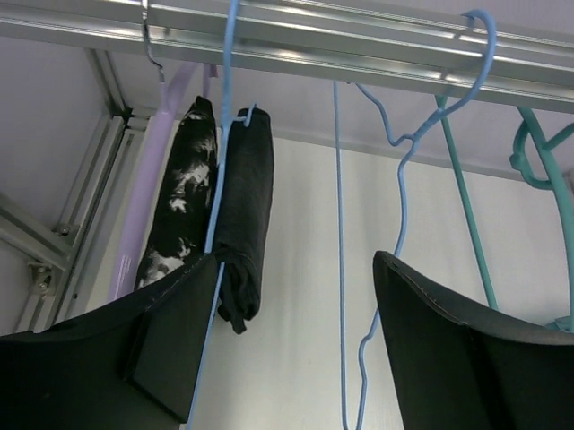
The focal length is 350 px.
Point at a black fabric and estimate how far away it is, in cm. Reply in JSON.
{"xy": [247, 190], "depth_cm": 36.3}
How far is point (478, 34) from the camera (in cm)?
17.8
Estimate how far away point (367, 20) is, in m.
0.17
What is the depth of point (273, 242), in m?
0.63
